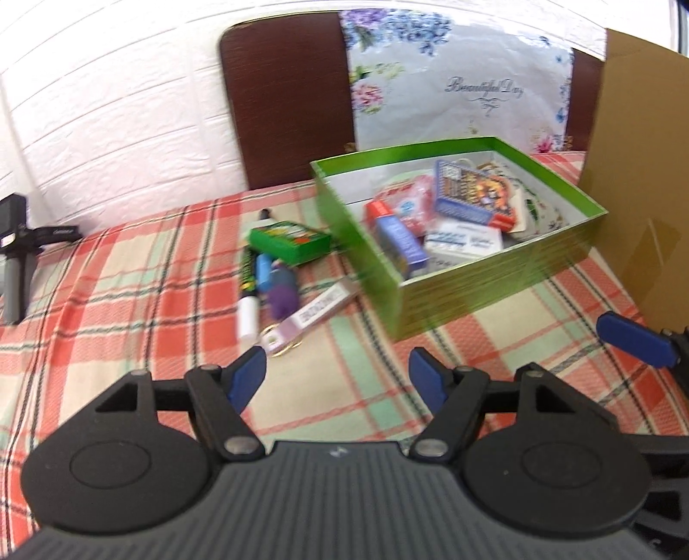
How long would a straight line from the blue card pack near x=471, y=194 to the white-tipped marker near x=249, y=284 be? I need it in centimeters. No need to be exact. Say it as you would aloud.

twenty-three centimetres

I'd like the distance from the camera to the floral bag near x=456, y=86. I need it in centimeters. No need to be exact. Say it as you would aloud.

forty-one centimetres

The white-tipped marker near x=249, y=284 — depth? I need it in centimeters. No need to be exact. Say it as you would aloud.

twenty-nine centimetres

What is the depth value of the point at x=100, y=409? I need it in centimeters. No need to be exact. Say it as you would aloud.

seven centimetres

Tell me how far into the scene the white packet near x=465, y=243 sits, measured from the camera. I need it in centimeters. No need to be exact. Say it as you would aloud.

twenty-eight centimetres

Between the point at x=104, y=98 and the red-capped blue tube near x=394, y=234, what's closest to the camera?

the red-capped blue tube near x=394, y=234

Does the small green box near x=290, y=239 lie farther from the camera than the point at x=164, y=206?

no

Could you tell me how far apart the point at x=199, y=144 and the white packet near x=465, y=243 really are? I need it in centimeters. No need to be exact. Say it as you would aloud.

thirty-eight centimetres

